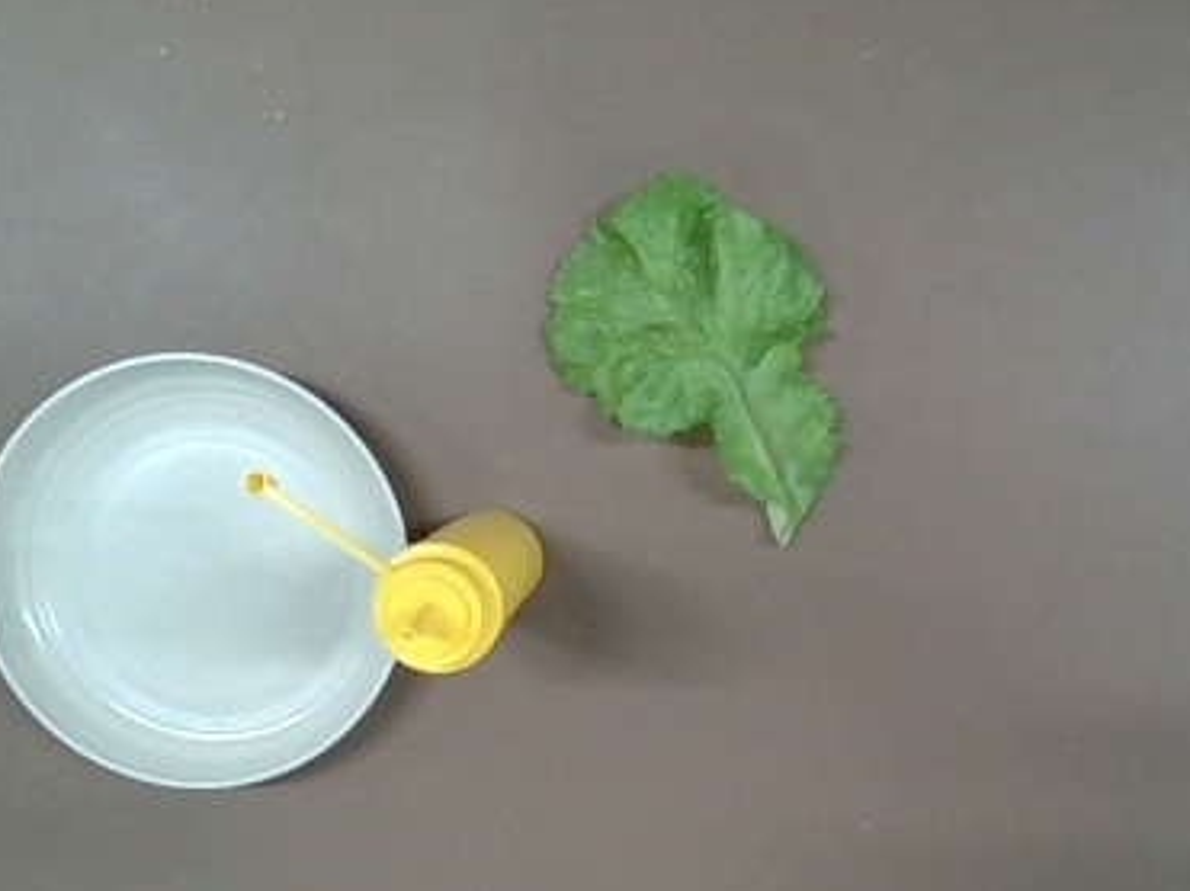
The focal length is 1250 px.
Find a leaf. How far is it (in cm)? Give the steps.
Location: (681, 302)
Opposite edges: (582, 241), (836, 427)
Span in the image = sqrt((836 - 582)^2 + (427 - 241)^2) = 315 px
Physical span ≈ 14.3 cm
Depth = focal length * physical span / span in the image = 1250 * 14.3 / 315 = 56.7 cm
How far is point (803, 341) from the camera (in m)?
0.576
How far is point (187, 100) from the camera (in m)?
0.557
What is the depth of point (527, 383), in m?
0.576
